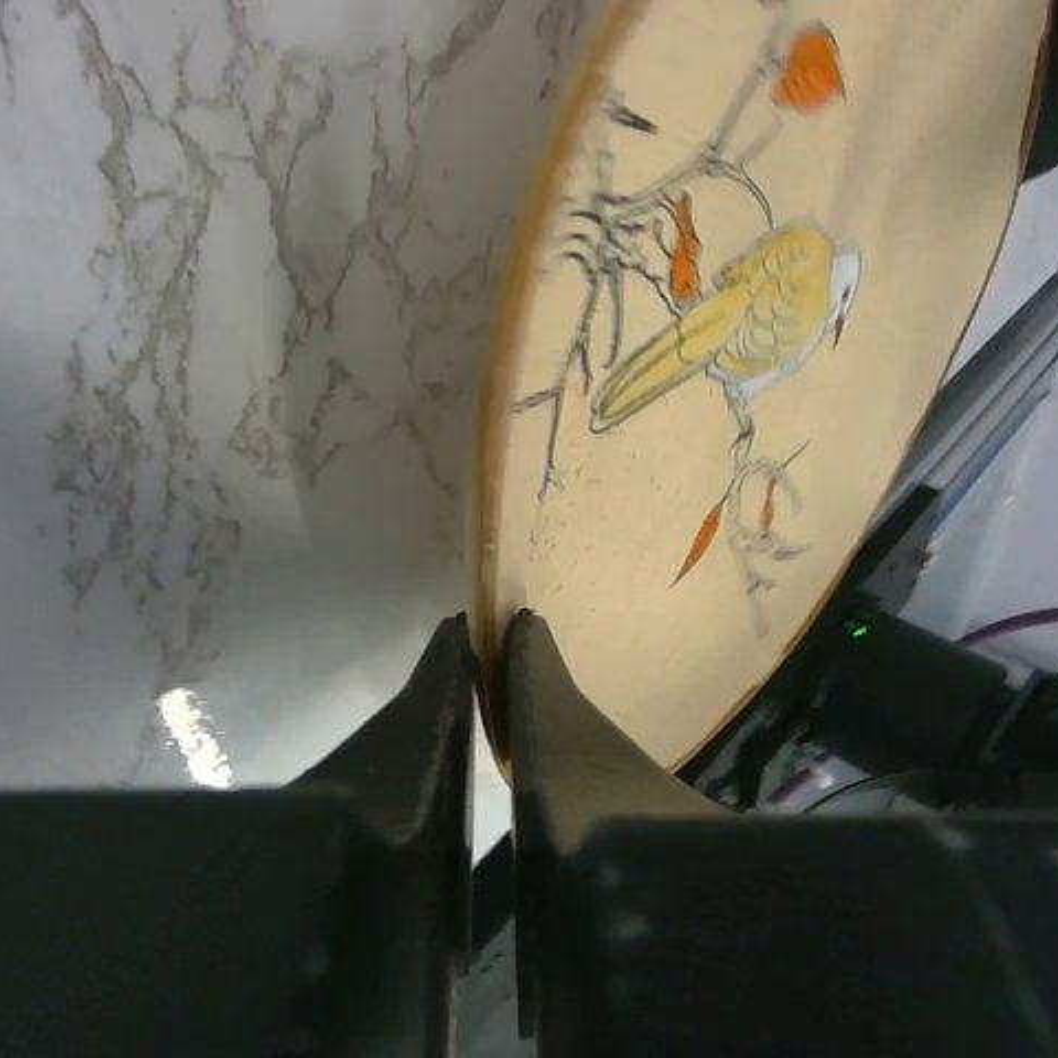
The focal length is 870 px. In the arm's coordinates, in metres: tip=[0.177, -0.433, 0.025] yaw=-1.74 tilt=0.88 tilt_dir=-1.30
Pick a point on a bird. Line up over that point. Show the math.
Bird: pixel (785, 296)
Spot straight below the gripper: (432, 605)
Offset right in the picture ≈ 0.089 m
Offset up in the picture ≈ 0.041 m
Picture right, in the arm's axes = (cos(yaw), sin(yaw)) = (cos(-1.74), sin(-1.74)) = (-0.168, -0.986)
Picture up, in the arm's axes = (-sin(yaw), cos(yaw)) = (0.986, -0.168)
Move = offset right · picture right + offset up · picture up = 0.089 · (-0.168, -0.986) + 0.041 · (0.986, -0.168) = (0.025, -0.095) m
Goal = tip + move = (0.177, -0.433) + (0.025, -0.095) = (0.202, -0.528) m
Distance to move = √(0.025² + (-0.095)²) = 0.098 m
Lined up already (within 0.02 m)? 0.098 ≥ 0.02, so no
